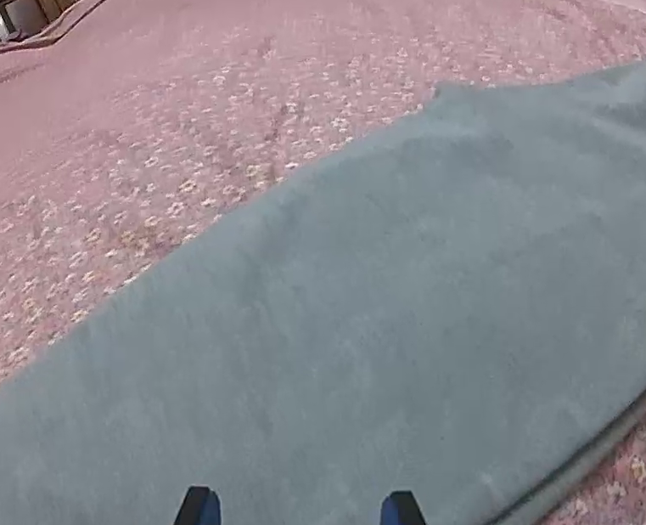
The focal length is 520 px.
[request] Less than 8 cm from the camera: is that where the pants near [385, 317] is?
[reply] No
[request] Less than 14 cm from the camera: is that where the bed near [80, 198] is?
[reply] No
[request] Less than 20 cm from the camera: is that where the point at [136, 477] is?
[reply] Yes
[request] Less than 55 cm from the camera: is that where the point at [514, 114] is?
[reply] Yes
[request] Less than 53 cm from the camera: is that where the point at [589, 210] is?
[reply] Yes
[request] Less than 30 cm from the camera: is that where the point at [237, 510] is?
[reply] Yes
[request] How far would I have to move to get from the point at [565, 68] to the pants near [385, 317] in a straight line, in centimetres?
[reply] 35.3 cm
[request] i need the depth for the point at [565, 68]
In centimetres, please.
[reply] 41.2 cm
